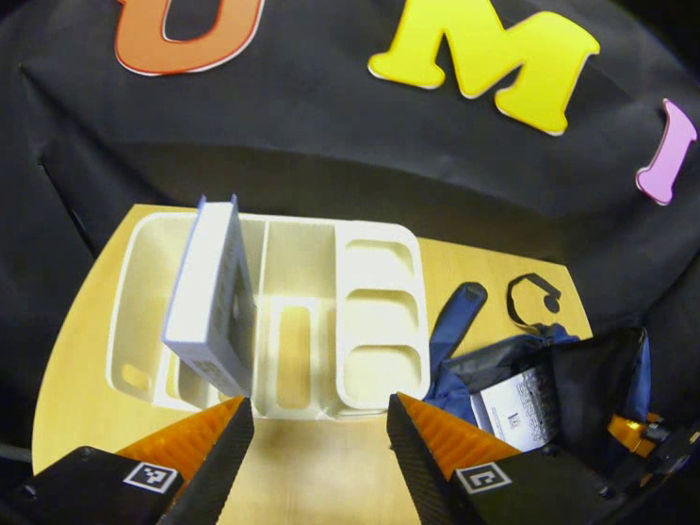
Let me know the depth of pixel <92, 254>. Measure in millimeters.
650 mm
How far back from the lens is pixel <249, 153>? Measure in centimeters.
45.0 cm
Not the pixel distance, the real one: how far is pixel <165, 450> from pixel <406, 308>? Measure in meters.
0.269 m
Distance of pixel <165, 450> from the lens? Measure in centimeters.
7.2 cm
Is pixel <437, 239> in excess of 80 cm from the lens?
No
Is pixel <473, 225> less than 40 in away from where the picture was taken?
Yes
